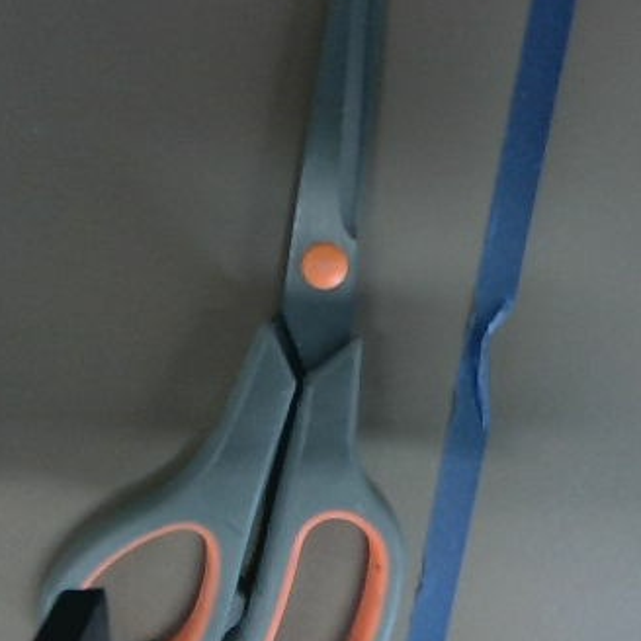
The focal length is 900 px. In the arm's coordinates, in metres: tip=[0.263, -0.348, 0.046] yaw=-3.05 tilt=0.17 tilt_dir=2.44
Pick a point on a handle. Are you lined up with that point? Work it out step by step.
Handle: pixel (323, 487)
Spot straight below the gripper: (339, 495)
Offset right in the picture ~ -0.004 m
Offset up in the picture ~ 0.002 m
Picture right, in the arm's axes = (cos(yaw), sin(yaw)) = (cos(-3.05), sin(-3.05)) = (-0.996, -0.091)
Picture up, in the arm's axes = (-sin(yaw), cos(yaw)) = (0.091, -0.996)
Move = offset right * picture right + offset up * picture up = -0.004 * (-0.996, -0.091) + 0.002 * (0.091, -0.996) = (0.004, -0.002) m
Target = tip + move = (0.263, -0.348) + (0.004, -0.002) = (0.267, -0.350) m
Length of the move = sqrt(0.004**2 + (-0.002)**2) = 0.004 m
Lined up (within 0.02 m)? 0.004 < 0.02, so yes
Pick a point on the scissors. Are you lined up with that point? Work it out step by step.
Scissors: pixel (274, 475)
Spot straight below the gripper: (339, 495)
Offset right in the picture ~ -0.014 m
Offset up in the picture ~ 0.004 m
Picture right, in the arm's axes = (cos(yaw), sin(yaw)) = (cos(-3.05), sin(-3.05)) = (-0.996, -0.091)
Picture up, in the arm's axes = (-sin(yaw), cos(yaw)) = (0.091, -0.996)
Move = offset right * picture right + offset up * picture up = -0.014 * (-0.996, -0.091) + 0.004 * (0.091, -0.996) = (0.014, -0.003) m
Target = tip + move = (0.263, -0.348) + (0.014, -0.003) = (0.277, -0.351) m
Length of the move = sqrt(0.014**2 + (-0.003)**2) = 0.014 m
Lined up (within 0.02 m)? 0.014 < 0.02, so yes
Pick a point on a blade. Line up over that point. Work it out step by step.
Blade: pixel (323, 266)
Spot straight below the gripper: (339, 495)
Offset right in the picture ~ -0.002 m
Offset up in the picture ~ 0.052 m
Picture right, in the arm's axes = (cos(yaw), sin(yaw)) = (cos(-3.05), sin(-3.05)) = (-0.996, -0.091)
Picture up, in the arm's axes = (-sin(yaw), cos(yaw)) = (0.091, -0.996)
Move = offset right * picture right + offset up * picture up = -0.002 * (-0.996, -0.091) + 0.052 * (0.091, -0.996) = (0.007, -0.052) m
Target = tip + move = (0.263, -0.348) + (0.007, -0.052) = (0.270, -0.400) m
Length of the move = sqrt(0.007**2 + (-0.052)**2) = 0.052 m
Lined up before the move (within 0.02 m)? 0.052 >= 0.02, so no
